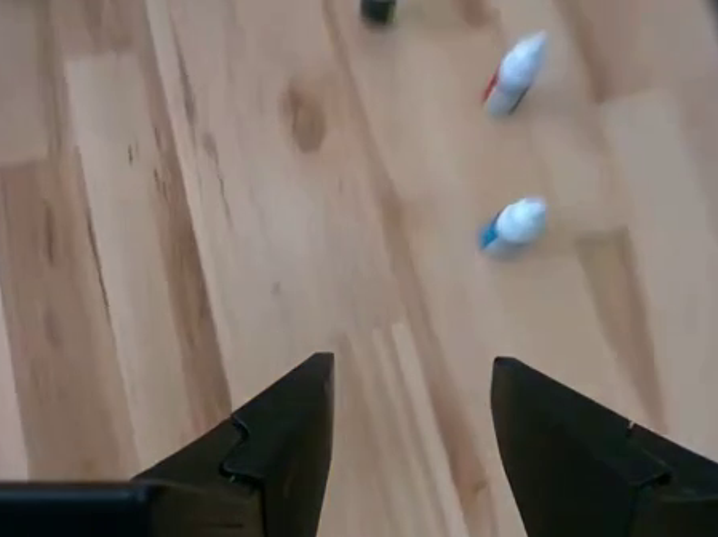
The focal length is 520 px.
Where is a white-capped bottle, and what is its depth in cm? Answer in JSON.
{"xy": [520, 66], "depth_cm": 23.7}
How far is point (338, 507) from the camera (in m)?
0.23
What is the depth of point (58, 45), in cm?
25.3
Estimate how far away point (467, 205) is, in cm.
26.1
